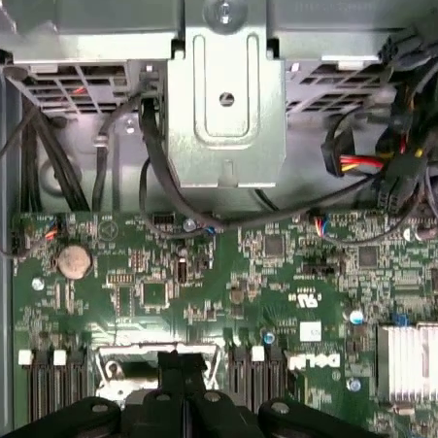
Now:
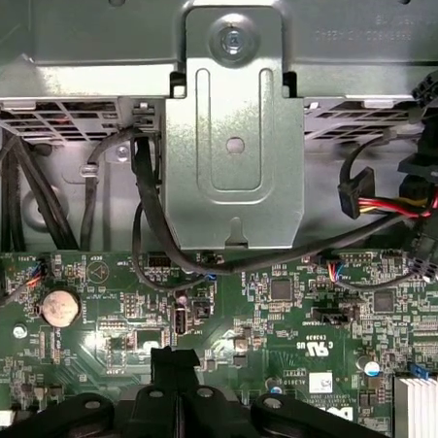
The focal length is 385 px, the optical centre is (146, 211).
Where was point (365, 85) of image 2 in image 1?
[338, 49]
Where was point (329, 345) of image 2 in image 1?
[318, 297]
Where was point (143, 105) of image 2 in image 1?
[148, 68]
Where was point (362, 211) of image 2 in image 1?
[344, 170]
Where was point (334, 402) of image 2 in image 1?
[323, 349]
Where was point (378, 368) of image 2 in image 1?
[362, 317]
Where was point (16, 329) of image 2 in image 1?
[34, 282]
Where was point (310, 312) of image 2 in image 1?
[300, 267]
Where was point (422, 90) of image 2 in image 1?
[385, 51]
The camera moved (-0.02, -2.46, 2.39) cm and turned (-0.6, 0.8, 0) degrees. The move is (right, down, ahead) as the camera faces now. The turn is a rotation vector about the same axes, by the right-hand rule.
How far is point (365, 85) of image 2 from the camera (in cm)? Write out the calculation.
Same point in image 1: (338, 49)
Lens distortion: small
Without the rotation = (338, 49) rotated by (0.6, -0.8, 0) degrees = (332, 45)
Disparity in y = 45 - 85 = -40 px
Pixels from centre = 45 - 211 = -166 px
Depth = (focal length * move down - pixels from centre * move ahead) / disparity = (385 * (-2.46) - (-166) * 2.39) / (-40) = (-947.1 - (-396.74)) / (-40) = -550.36 / (-40) = 13.8 cm
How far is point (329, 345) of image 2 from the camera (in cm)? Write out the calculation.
Same point in image 1: (318, 297)
Lens distortion: small
Without the rotation = (318, 297) rotated by (0.6, -0.8, 0) degrees = (311, 292)
Disparity in y = 292 - 345 = -53 px
Pixels from centre = 292 - 211 = 81 px
Depth = (focal length * move down - pixels from centre * move ahead) / disparity = (385 * (-2.46) - 81 * 2.39) / (-53) = (-947.1 - 193.59) / (-53) = -1140.69 / (-53) = 21.5 cm
